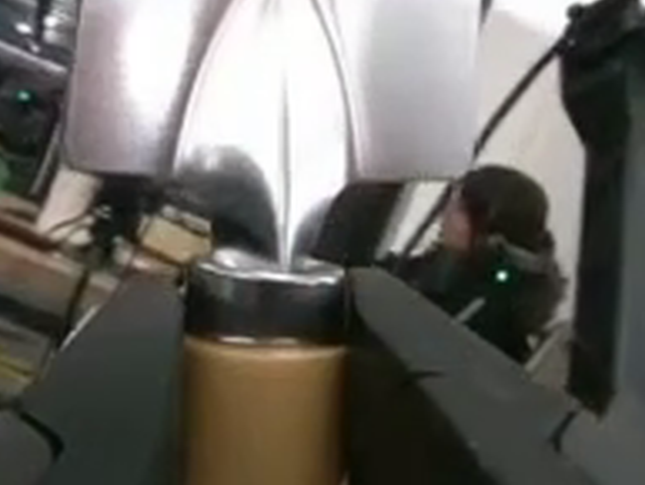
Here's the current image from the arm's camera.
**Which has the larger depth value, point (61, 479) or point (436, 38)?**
point (436, 38)

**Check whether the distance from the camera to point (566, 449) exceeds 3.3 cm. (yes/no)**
yes

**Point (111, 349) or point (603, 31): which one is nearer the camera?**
point (111, 349)

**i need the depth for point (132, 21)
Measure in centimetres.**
10 cm

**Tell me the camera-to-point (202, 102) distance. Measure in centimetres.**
10 cm

